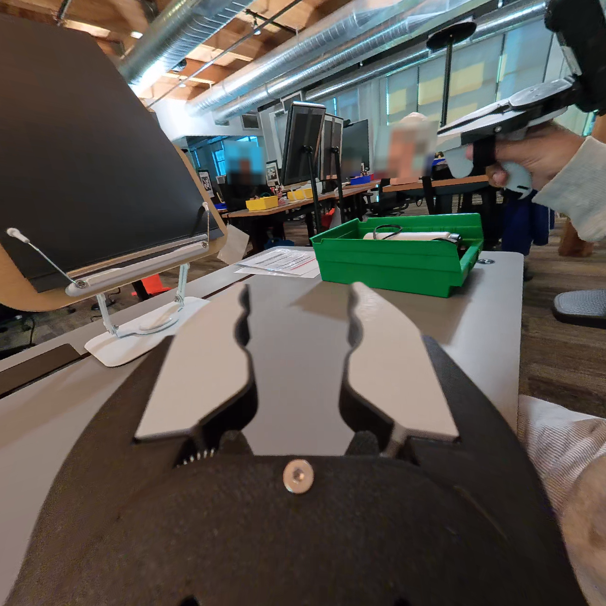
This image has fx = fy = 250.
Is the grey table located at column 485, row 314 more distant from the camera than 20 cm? yes
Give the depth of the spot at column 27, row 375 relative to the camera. 42.1 cm
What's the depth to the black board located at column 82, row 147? 38.9 cm
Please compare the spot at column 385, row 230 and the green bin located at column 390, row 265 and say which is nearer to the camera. the green bin located at column 390, row 265
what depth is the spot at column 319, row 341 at 38.0 cm
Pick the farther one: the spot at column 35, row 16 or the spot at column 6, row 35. the spot at column 35, row 16
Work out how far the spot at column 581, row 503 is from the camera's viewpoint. 19.6 cm
